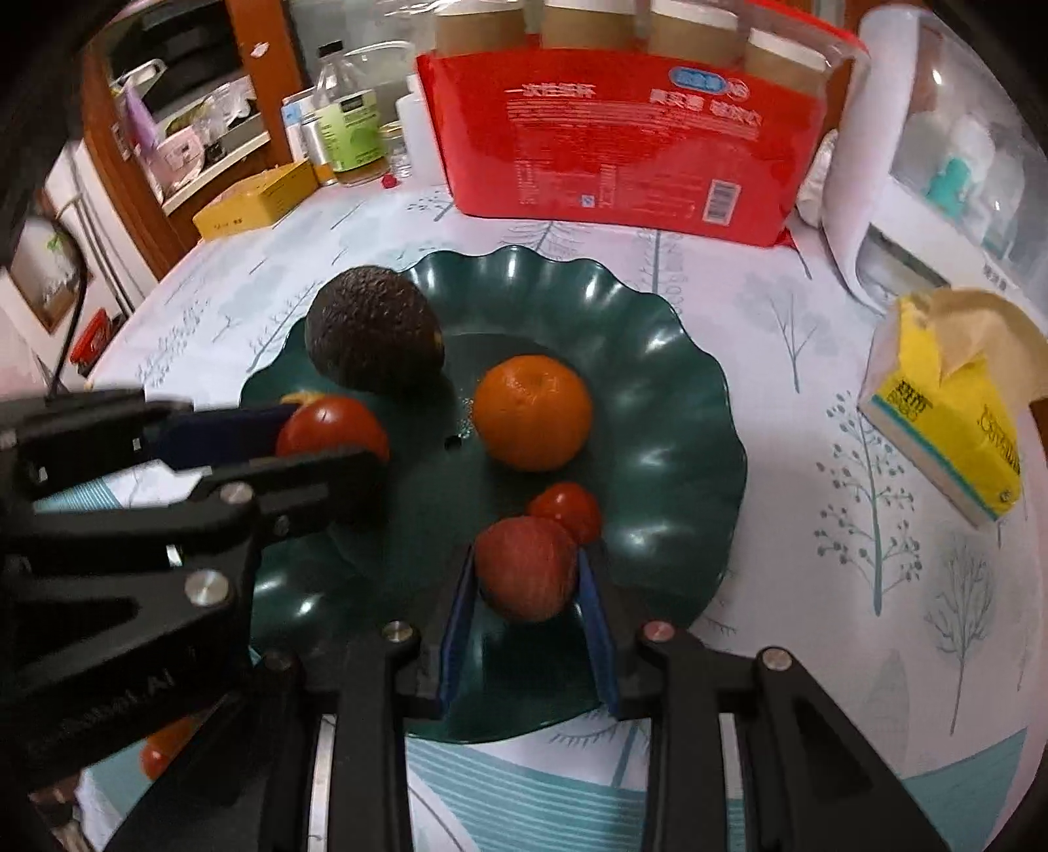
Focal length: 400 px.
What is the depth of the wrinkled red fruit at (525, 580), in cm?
12.2
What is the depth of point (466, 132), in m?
0.210
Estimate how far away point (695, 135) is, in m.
0.181
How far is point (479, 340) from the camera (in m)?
0.203
